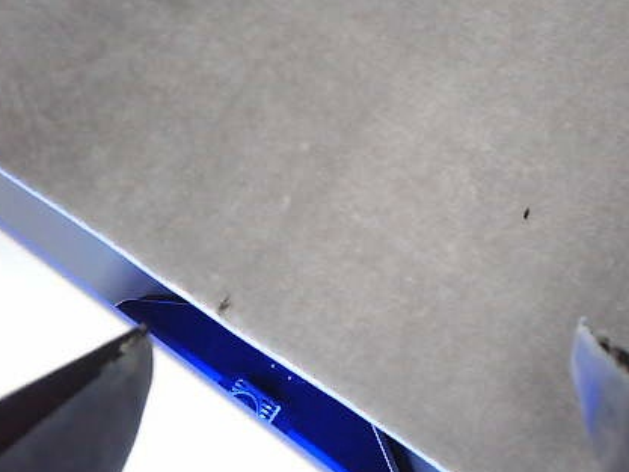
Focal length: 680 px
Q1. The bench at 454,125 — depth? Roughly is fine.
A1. 36 cm

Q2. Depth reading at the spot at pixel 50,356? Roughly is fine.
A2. 36 cm

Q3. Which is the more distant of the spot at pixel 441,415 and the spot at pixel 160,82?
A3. the spot at pixel 160,82

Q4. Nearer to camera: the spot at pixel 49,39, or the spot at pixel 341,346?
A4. the spot at pixel 341,346

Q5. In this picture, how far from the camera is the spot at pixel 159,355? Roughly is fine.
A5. 36 cm

